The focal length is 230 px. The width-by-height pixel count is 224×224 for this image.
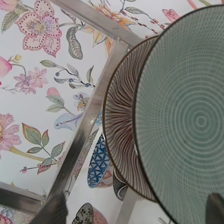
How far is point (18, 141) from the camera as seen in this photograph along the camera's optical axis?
2.547 feet

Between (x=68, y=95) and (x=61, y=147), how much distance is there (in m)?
0.165

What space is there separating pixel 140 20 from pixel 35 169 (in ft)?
1.841

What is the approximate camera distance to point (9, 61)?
2.403 feet

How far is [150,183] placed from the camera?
0.334 feet

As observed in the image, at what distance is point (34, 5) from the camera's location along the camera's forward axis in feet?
2.368

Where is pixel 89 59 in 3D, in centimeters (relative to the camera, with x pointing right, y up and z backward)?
(-7.5, 17.7, -78.8)

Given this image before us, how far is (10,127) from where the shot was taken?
30.10 inches

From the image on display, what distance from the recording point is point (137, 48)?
5.80 inches

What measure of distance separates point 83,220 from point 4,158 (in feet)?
1.466

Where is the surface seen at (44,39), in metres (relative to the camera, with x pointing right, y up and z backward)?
(-0.218, 0.228, -0.745)

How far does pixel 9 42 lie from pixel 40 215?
74.3 centimetres

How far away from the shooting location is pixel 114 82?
5.90 inches

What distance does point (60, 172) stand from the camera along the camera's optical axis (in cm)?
20.8
